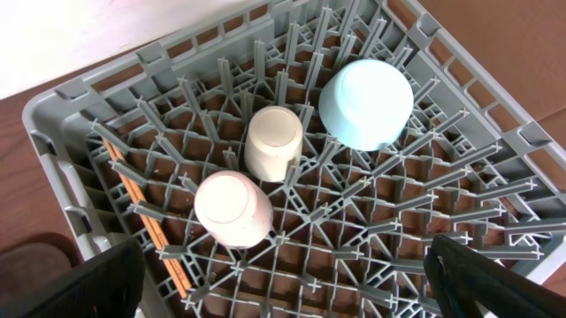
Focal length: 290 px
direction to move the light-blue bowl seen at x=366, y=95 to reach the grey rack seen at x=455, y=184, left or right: right
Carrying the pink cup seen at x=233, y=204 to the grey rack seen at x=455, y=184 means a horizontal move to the right in the frame.
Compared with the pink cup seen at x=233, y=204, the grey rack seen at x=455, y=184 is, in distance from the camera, farther.
